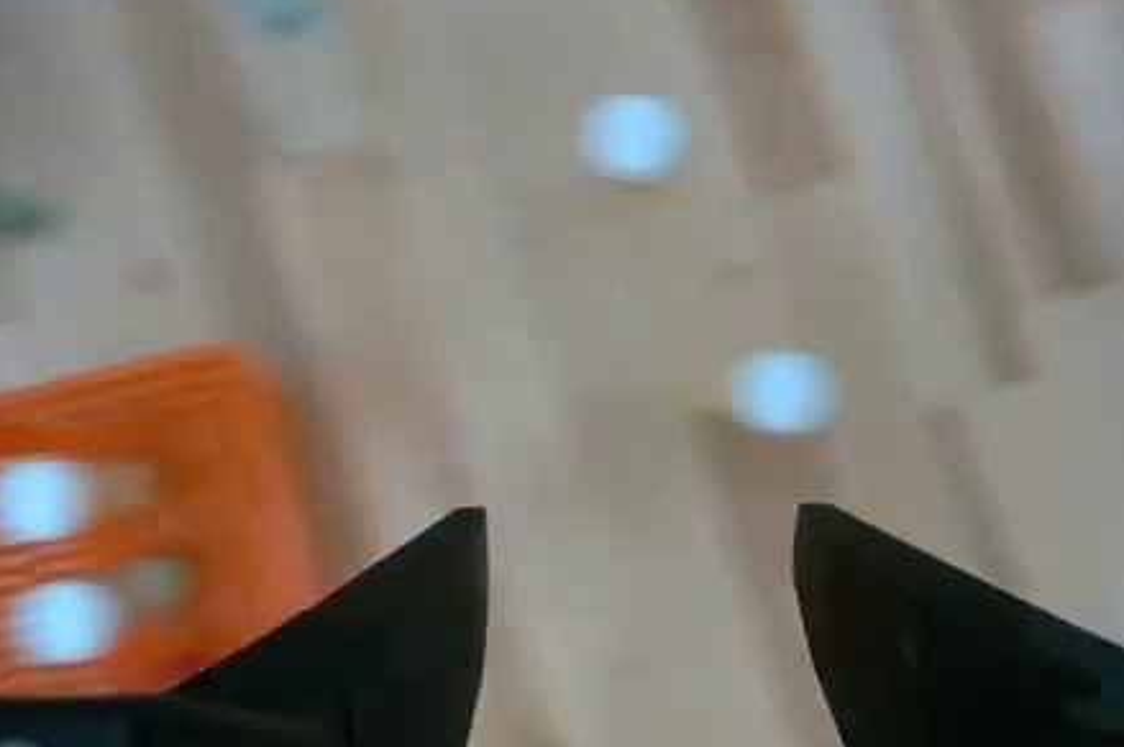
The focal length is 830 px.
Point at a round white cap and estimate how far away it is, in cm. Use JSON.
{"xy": [65, 612], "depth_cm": 25.9}
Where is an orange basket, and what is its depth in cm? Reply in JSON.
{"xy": [177, 413], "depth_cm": 31.7}
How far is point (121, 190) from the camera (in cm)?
32.8
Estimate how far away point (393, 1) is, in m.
0.330
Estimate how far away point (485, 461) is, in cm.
32.6
